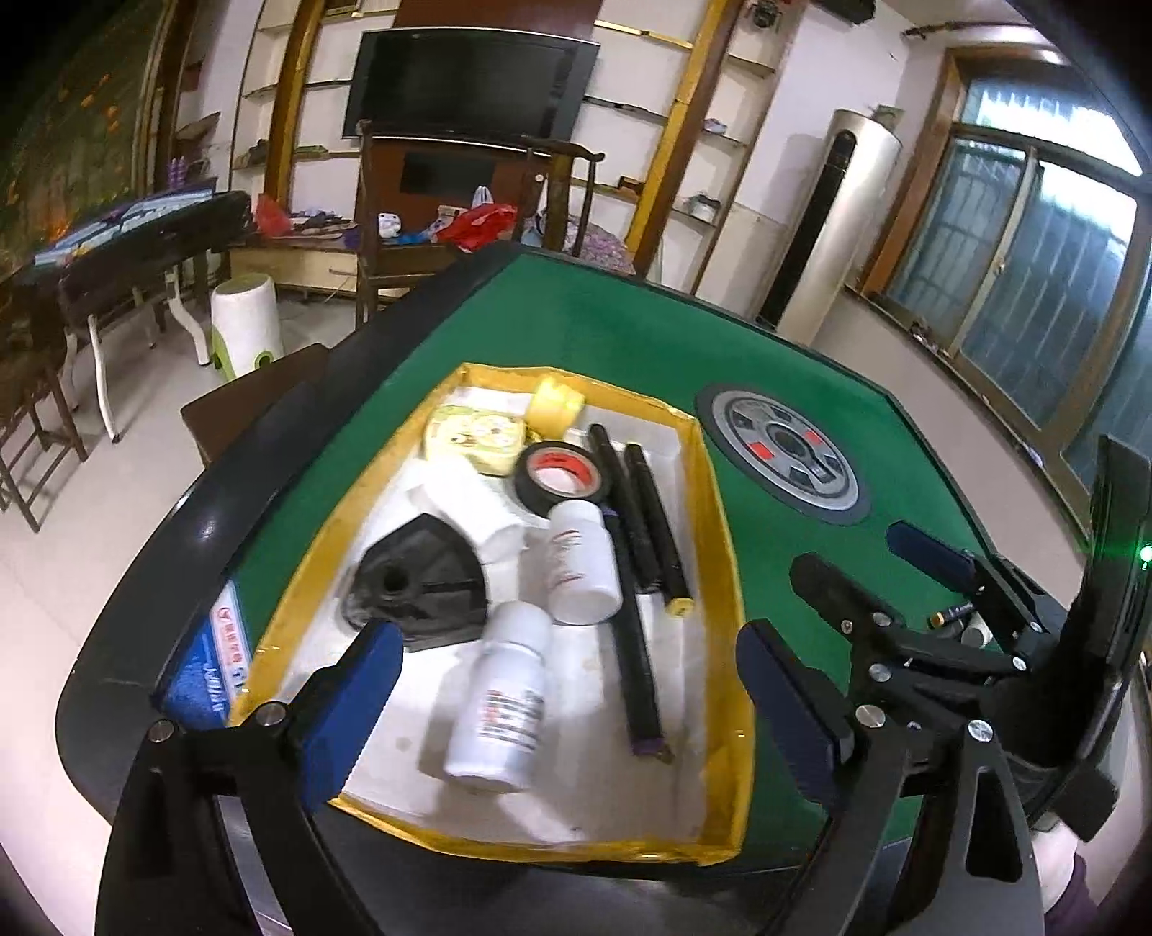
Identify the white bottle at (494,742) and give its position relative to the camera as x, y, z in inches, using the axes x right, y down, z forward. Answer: [-1.0, 3.4, 5.4]
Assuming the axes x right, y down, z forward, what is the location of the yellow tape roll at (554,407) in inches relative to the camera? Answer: [-0.4, -2.4, 11.8]
